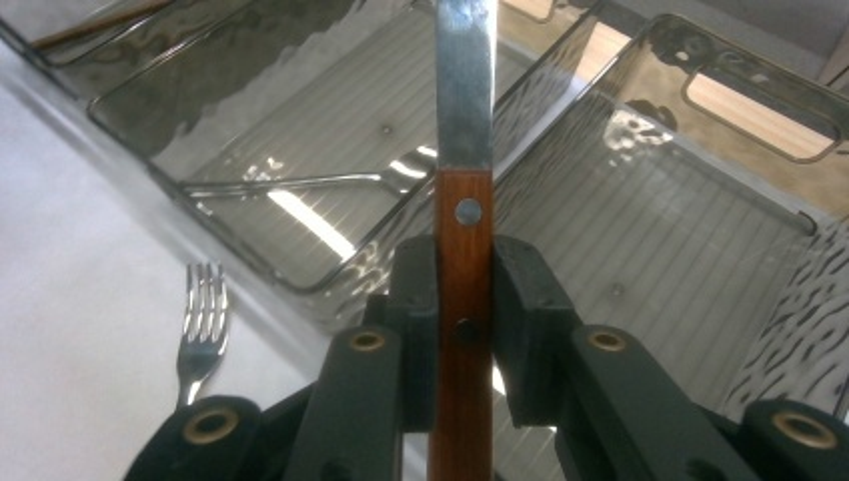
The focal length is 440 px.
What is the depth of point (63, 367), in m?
0.227
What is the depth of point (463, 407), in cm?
8.5
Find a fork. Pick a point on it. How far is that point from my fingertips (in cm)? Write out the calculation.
Where the fingertips would meet: at (458, 266), depth ~ 11.2 cm
Fork: at (205, 323), depth ~ 23.9 cm
Forward = object depth - fingertip depth = 23.9 - 11.2 = 12.7 cm
Right of the fingertips ~ -13.0 cm
Down from the fingertips ~ 3.9 cm
Straight-line distance = sqrt(forward**2 + right**2 + down**2) = sqrt(12.7**2 + (-13.0)**2 + 3.9**2) = 18.6 cm
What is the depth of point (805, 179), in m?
0.267
